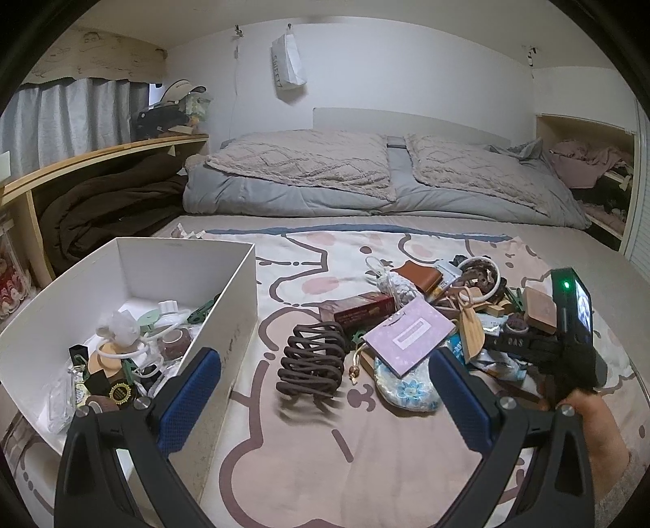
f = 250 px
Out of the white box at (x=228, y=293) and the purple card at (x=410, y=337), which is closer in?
the white box
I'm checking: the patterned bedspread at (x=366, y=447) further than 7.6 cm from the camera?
yes
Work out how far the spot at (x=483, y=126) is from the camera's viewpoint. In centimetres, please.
98.3 cm
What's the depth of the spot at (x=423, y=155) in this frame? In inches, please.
34.5 in
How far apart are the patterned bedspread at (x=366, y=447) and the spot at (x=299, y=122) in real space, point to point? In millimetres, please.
1267 mm
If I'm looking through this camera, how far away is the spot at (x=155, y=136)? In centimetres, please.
84.6 cm
